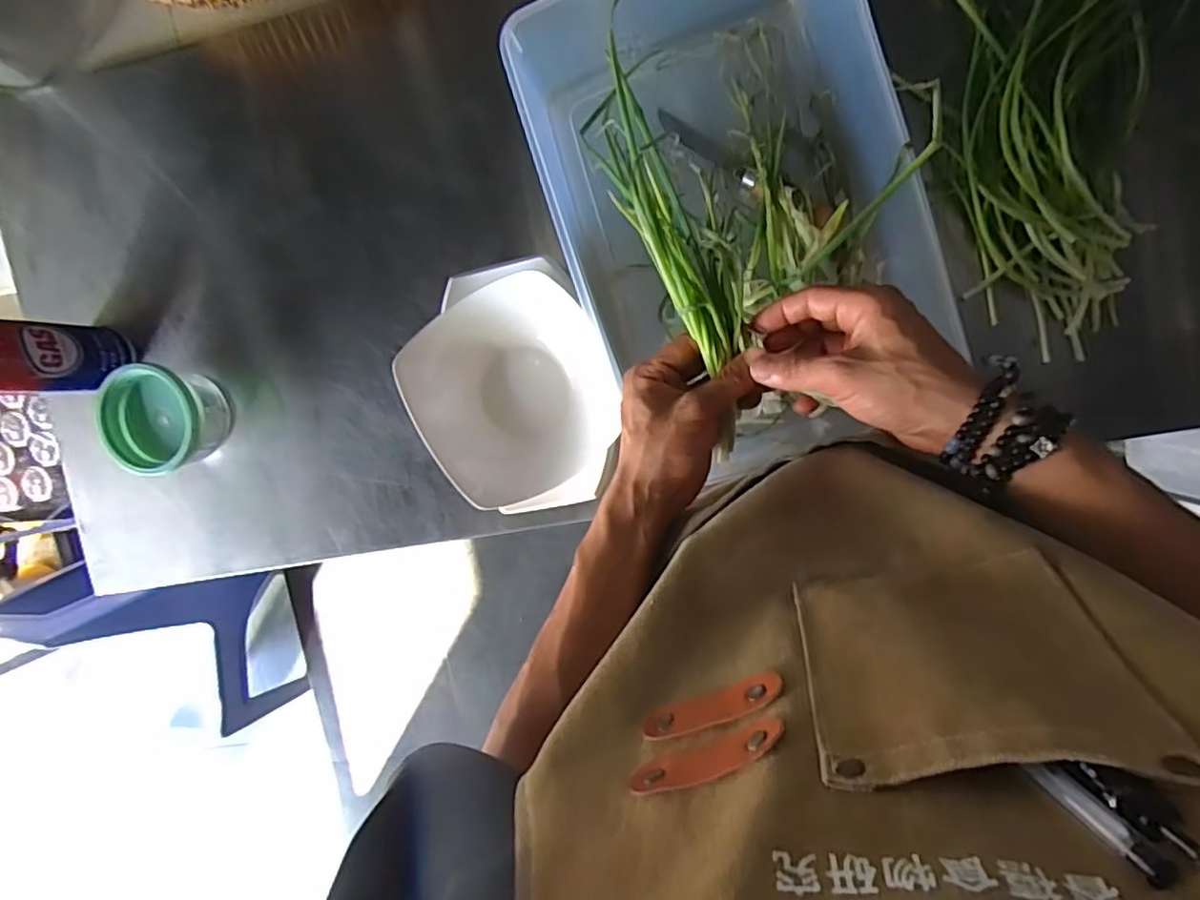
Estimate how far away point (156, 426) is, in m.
0.567
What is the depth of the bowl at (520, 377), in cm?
54.5
